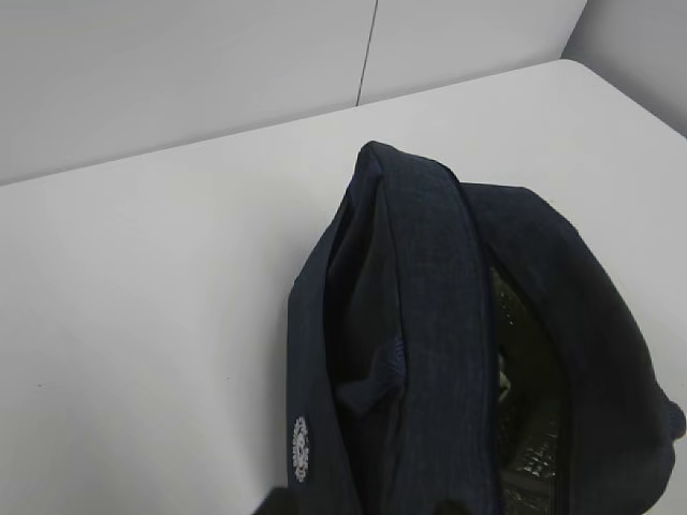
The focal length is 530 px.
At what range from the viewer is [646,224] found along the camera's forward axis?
1.807ft

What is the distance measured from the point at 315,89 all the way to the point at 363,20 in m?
0.089

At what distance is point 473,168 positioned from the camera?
1.871 feet

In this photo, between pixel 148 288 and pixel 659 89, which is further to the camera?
pixel 659 89

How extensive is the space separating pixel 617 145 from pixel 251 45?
16.83 inches

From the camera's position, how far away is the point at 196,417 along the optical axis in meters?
0.388

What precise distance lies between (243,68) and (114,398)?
0.329 metres

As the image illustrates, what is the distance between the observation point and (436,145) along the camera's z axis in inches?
23.15

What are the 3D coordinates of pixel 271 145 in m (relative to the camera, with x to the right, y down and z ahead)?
(-0.080, -0.103, 0.553)

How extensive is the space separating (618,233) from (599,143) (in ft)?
0.439

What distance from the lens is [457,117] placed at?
24.42 inches

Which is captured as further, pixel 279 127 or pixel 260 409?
pixel 279 127

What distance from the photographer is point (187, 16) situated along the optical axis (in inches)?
18.25

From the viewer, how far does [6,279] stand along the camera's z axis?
16.91 inches

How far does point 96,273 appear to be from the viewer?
440mm

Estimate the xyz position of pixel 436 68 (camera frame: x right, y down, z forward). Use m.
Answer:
(0.114, -0.224, 0.675)
